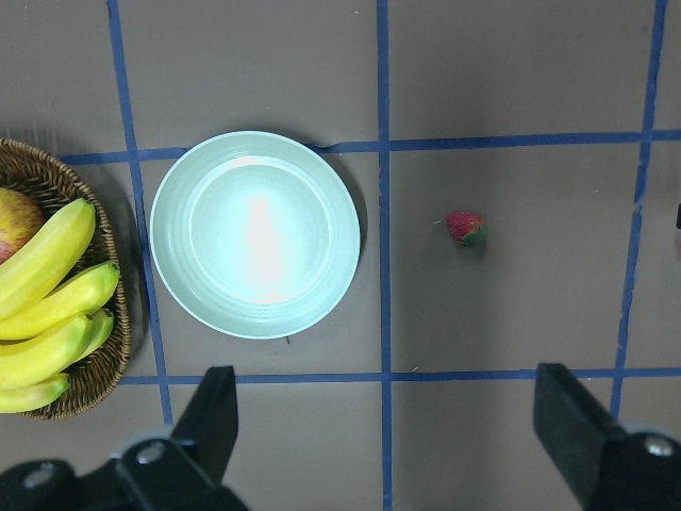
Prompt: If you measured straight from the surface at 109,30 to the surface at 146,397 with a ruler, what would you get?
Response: around 366 millimetres

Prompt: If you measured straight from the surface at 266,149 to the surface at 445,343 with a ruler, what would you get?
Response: around 260 millimetres

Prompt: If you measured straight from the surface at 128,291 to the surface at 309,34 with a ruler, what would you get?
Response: around 306 millimetres

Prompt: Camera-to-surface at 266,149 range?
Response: around 450 millimetres

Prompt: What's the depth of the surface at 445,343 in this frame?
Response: around 508 millimetres

